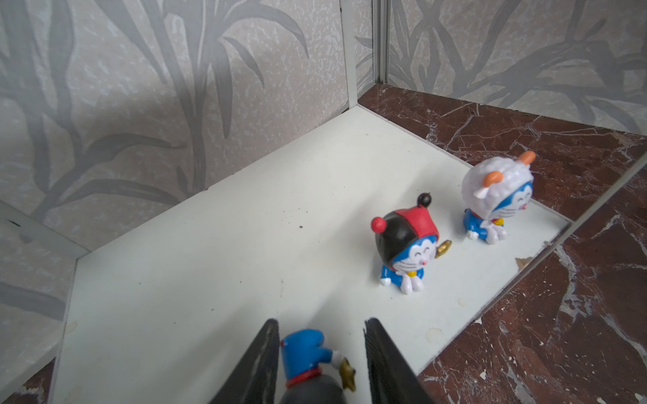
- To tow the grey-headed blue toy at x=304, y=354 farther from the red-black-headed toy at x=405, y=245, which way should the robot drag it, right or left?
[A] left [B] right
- A
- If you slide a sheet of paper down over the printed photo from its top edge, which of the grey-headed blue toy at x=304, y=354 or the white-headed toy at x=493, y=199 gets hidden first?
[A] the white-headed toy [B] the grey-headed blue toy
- A
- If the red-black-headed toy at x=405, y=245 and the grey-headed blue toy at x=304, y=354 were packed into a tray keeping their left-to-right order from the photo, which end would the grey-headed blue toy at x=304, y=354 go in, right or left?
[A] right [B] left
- B
